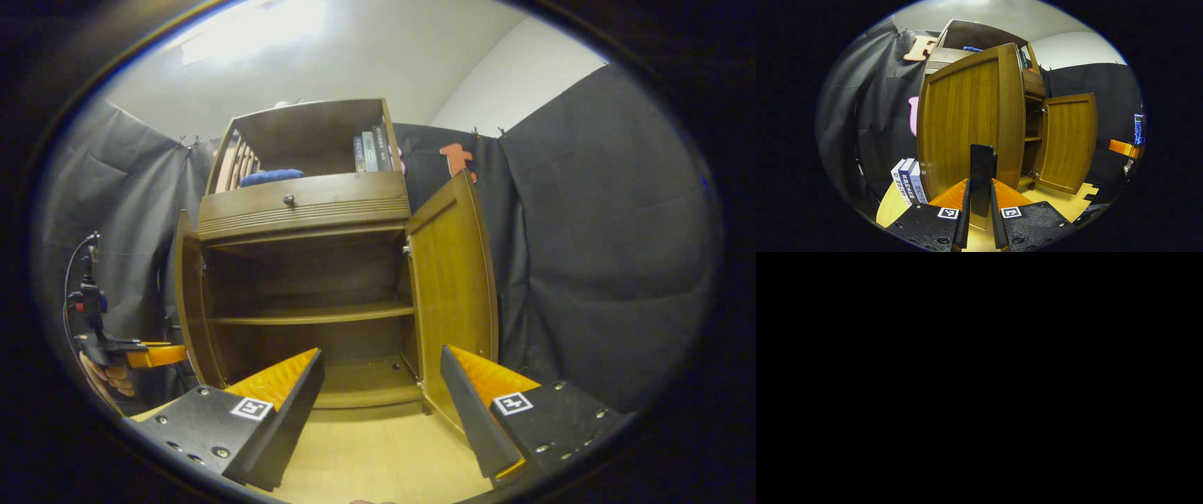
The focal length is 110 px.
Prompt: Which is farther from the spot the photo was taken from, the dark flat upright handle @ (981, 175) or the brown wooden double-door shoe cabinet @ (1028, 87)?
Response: The brown wooden double-door shoe cabinet

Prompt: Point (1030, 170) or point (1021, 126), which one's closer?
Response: Point (1021, 126)

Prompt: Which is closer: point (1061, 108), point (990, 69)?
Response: Point (990, 69)

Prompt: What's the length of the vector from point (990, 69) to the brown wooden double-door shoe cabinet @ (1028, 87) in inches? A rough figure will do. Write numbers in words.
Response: Eleven inches

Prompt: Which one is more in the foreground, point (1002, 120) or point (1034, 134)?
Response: Point (1002, 120)

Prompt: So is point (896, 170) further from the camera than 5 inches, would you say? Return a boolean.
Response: True

